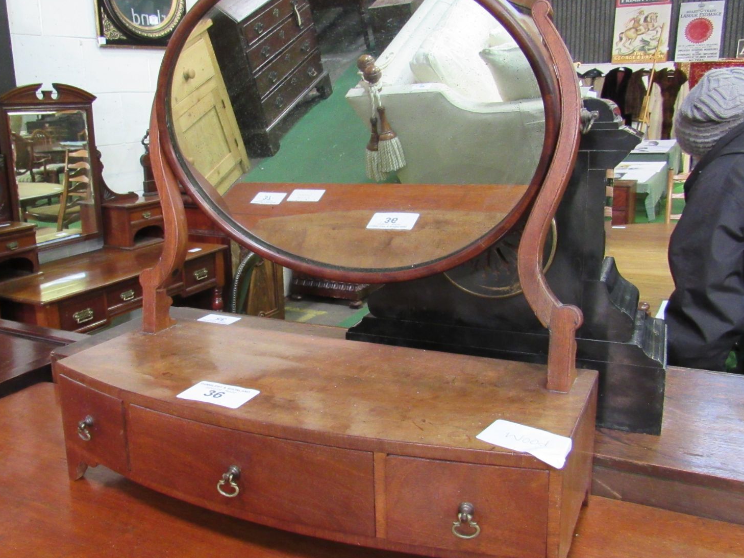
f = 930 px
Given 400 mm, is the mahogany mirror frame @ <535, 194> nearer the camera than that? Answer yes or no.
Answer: No
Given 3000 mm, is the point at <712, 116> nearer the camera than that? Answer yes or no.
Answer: Yes
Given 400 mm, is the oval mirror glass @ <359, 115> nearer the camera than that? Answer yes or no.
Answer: No
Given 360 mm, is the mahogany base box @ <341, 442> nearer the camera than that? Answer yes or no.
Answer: No
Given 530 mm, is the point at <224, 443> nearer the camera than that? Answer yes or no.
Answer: No
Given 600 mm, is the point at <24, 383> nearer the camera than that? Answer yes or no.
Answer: No
